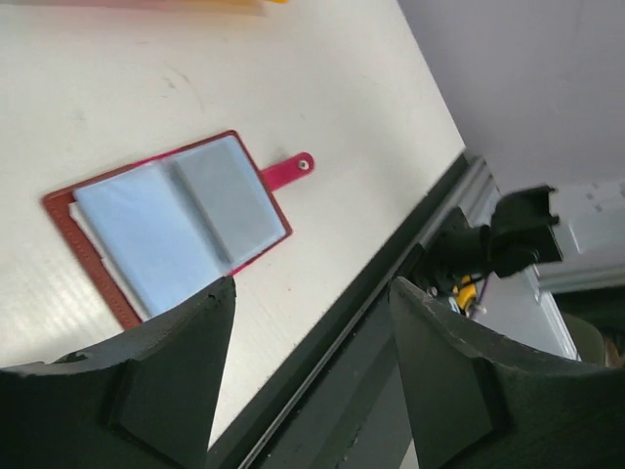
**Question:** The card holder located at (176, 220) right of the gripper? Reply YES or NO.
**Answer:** NO

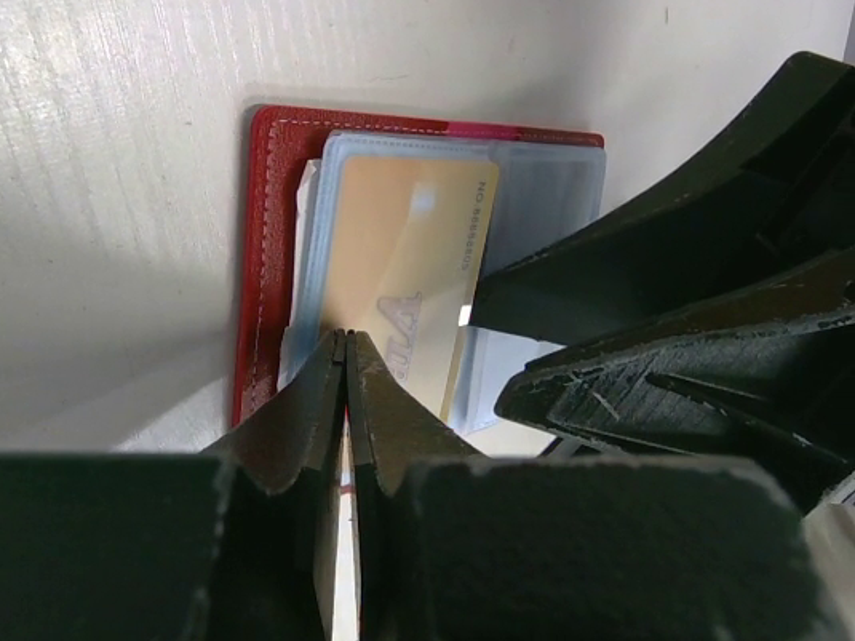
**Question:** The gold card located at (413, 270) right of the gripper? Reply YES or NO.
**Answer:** YES

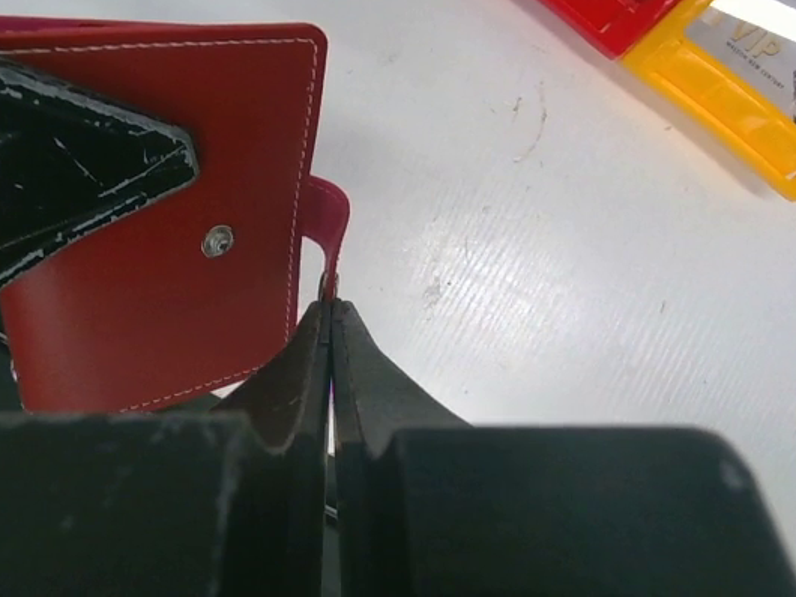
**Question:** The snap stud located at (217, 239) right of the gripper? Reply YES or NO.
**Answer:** NO

